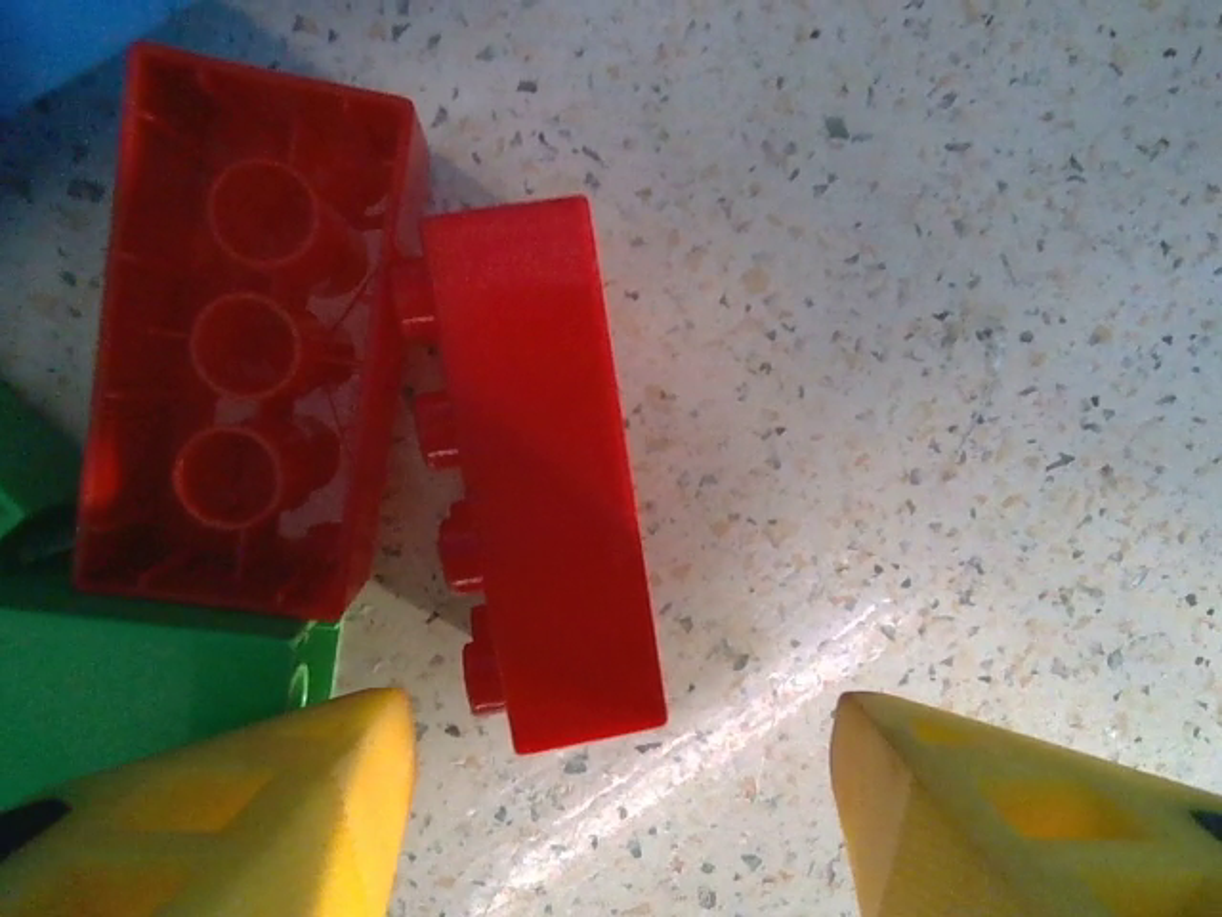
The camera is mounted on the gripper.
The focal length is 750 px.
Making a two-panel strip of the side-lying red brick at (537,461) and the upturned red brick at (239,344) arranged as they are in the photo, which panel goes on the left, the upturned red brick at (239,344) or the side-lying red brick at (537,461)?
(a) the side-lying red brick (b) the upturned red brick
b
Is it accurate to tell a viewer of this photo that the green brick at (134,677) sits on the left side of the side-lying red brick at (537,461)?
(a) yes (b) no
a
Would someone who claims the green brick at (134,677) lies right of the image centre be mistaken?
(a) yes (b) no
a
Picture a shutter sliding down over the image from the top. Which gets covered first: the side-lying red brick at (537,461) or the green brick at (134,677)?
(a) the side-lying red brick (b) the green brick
a
